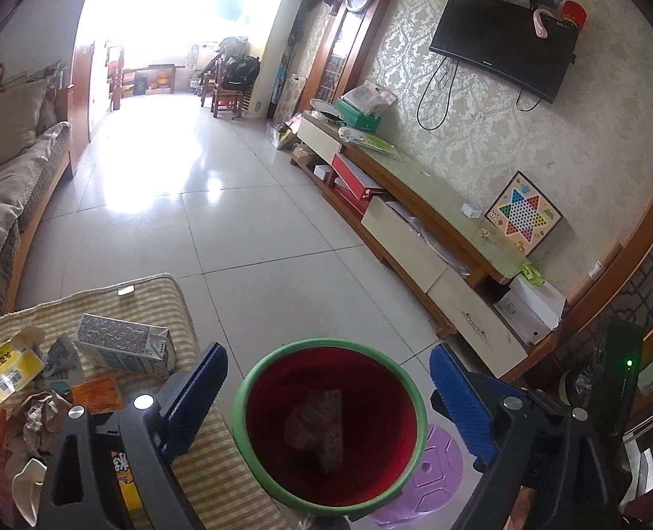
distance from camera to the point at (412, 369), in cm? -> Roughly 88.9cm from the viewpoint.
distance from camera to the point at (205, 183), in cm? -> Roughly 137.2cm from the viewpoint.
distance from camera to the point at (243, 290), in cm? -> Roughly 92.7cm from the viewpoint.
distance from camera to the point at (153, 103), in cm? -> Roughly 245.9cm from the viewpoint.
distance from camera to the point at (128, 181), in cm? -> Roughly 119.2cm from the viewpoint.
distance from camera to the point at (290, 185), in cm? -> Roughly 161.0cm from the viewpoint.
